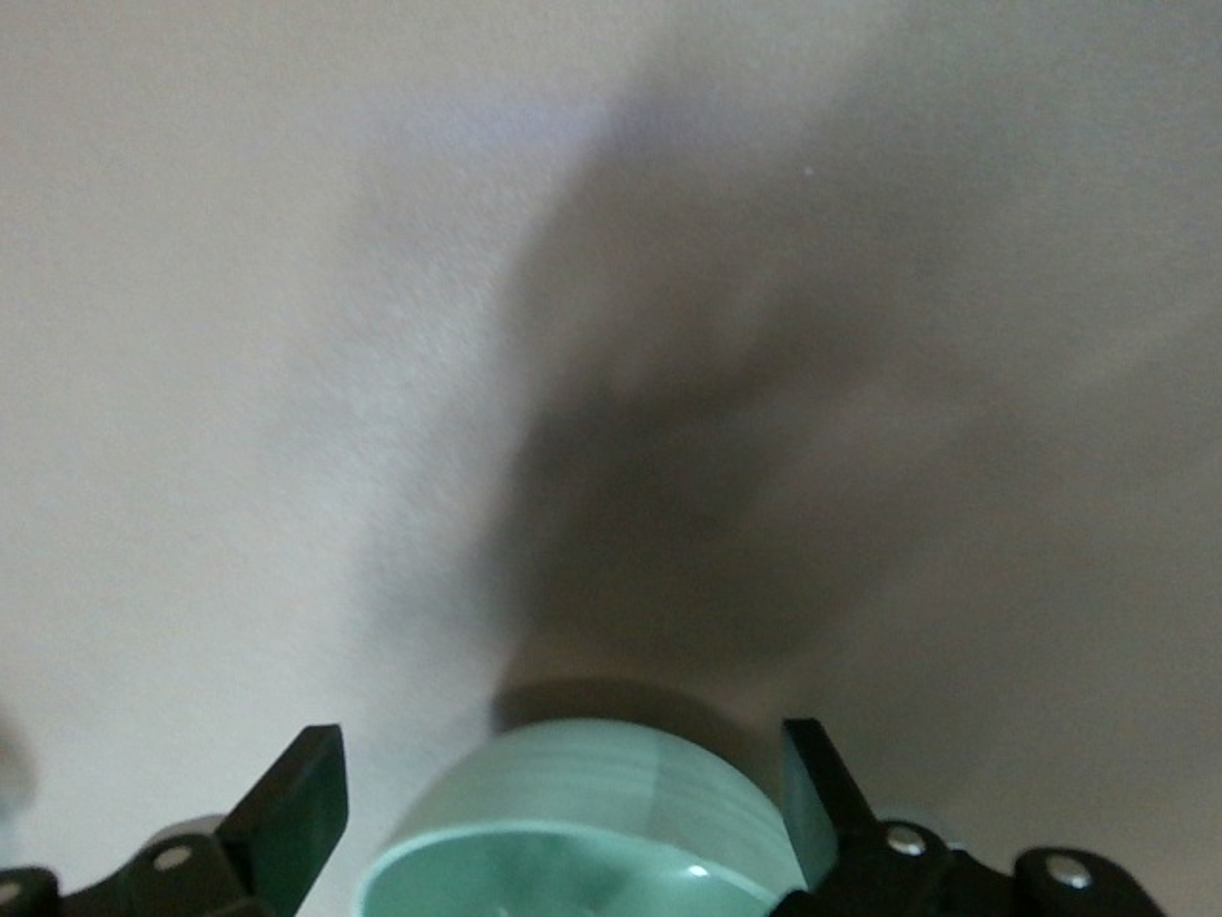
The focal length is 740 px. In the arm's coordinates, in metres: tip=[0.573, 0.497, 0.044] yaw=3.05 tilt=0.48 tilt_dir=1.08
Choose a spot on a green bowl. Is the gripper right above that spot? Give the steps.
Green bowl: at (569, 816)
Going straight down, the gripper lands at: (605, 598)
Error right in the picture ~ 0.001 m
Error up in the picture ~ -0.016 m
Picture right, in the arm's axes = (cos(yaw), sin(yaw)) = (cos(3.05), sin(3.05)) = (-0.996, 0.091)
Picture up, in the arm's axes = (-sin(yaw), cos(yaw)) = (-0.091, -0.996)
Move = error right * picture right + error up * picture up = 0.001 * (-0.996, 0.091) + (-0.016) * (-0.091, -0.996) = (0.000, 0.016) m
Target = tip + move = (0.573, 0.497) + (0.000, 0.016) = (0.573, 0.513) m
Distance to move = sqrt(0.000**2 + 0.016**2) = 0.016 m
Lined up (within 0.02 m)? 0.016 < 0.02, so yes
